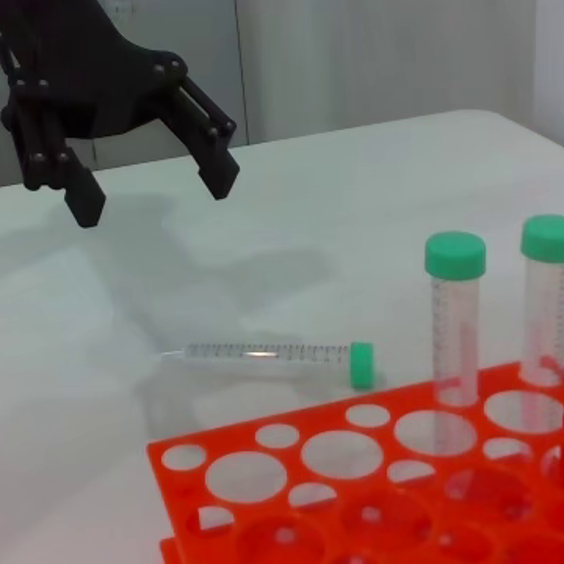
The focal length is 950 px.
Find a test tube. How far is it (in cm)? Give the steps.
Position in the image: (455, 254)
Edge pixels: (455, 232), (455, 406)
Apparent span = 406 - 232 = 174 px
True span ≈ 6.8 cm
Depth = focal length * true span / apparent span = 950 * 6.8 / 174 = 37.1 cm
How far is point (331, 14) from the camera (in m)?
1.319
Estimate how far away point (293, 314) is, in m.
0.575
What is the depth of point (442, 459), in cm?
34.9
